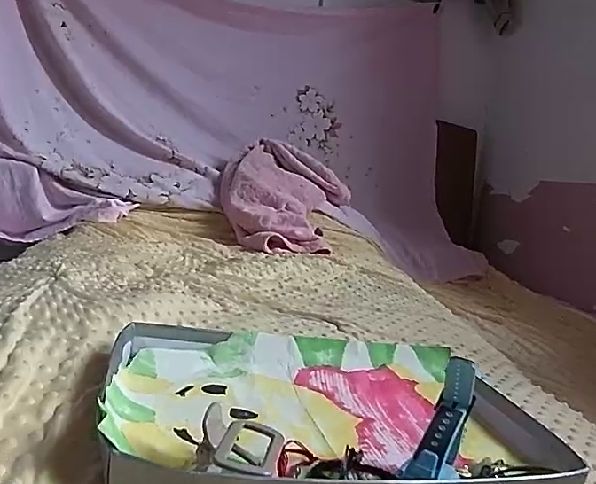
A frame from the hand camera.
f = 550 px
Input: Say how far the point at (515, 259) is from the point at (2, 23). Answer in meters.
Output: About 1.83m
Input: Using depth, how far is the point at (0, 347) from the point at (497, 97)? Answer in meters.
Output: About 1.99m
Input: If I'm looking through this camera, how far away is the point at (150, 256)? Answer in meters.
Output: About 1.00m
